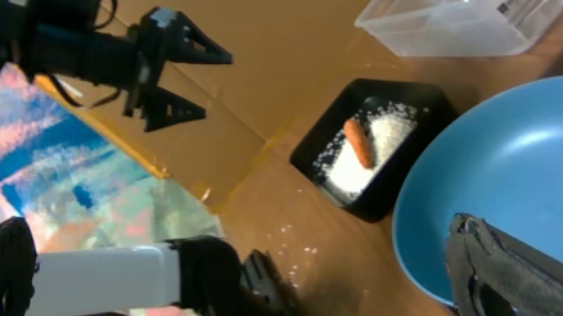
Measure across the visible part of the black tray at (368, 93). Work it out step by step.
Actual size ~ 19.6 cm
Opposite edges: (330, 198), (411, 82)
Apparent size = sqrt((411 - 330)**2 + (198 - 82)**2) = 141 px
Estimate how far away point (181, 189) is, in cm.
102.5
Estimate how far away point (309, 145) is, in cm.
72.7
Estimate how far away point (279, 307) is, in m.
0.48
